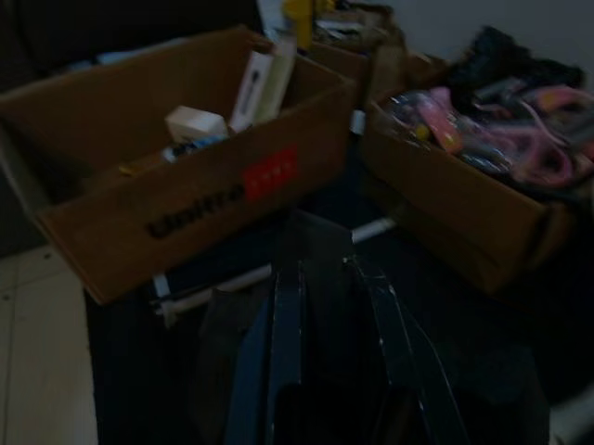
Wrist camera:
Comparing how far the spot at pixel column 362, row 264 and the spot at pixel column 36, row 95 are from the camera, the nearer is the spot at pixel column 362, row 264.
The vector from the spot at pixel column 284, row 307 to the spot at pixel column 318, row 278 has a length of 2.3 cm.
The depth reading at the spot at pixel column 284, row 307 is 7.7 cm.
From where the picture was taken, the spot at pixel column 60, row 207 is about 37.1 cm away.
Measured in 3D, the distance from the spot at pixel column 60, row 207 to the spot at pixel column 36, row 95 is 27.8 cm.
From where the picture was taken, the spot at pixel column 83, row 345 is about 86.8 cm away.
